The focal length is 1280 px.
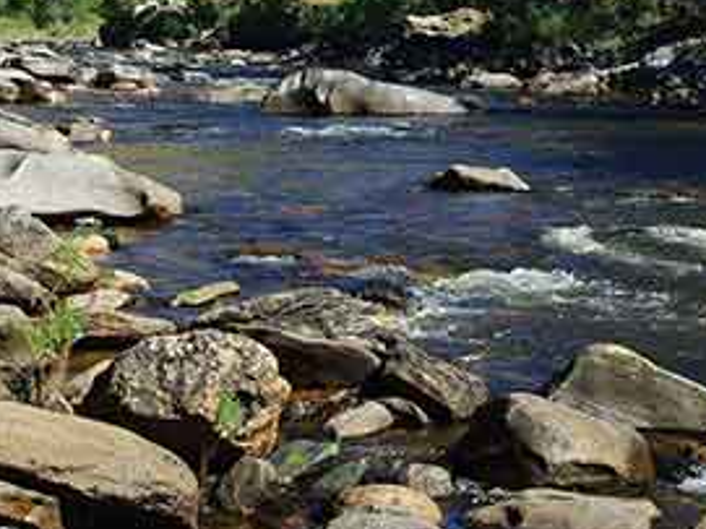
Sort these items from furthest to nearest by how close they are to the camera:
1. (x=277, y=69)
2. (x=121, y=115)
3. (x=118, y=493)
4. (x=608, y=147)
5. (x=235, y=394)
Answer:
1. (x=277, y=69)
2. (x=121, y=115)
3. (x=608, y=147)
4. (x=235, y=394)
5. (x=118, y=493)

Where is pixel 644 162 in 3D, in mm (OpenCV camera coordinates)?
(5314, -1854, 22887)

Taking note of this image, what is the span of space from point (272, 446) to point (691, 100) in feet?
91.3

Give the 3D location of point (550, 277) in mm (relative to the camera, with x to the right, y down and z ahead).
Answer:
(2118, 142, 13581)

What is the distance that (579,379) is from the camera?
29.7 ft

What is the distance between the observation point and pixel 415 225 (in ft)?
55.9

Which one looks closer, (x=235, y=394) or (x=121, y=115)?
(x=235, y=394)

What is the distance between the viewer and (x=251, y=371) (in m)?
8.66

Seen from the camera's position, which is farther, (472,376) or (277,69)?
(277,69)

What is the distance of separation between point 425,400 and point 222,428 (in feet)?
5.61

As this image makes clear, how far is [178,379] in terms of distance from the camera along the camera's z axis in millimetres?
8355

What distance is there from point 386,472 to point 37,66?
3977 cm

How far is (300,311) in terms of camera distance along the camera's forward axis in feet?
36.0

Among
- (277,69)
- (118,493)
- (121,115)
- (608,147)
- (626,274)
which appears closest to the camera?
(118,493)

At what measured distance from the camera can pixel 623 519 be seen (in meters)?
7.11

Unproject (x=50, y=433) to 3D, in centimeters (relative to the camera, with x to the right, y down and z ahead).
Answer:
(-161, 92, 736)

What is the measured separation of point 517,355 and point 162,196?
8107 mm

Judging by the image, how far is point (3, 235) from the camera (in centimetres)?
1383

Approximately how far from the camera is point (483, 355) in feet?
35.8

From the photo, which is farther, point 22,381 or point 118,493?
point 22,381

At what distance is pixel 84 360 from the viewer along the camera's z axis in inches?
423

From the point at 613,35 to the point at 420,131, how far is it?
1909 centimetres

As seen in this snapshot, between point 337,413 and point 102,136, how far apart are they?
19.4 m
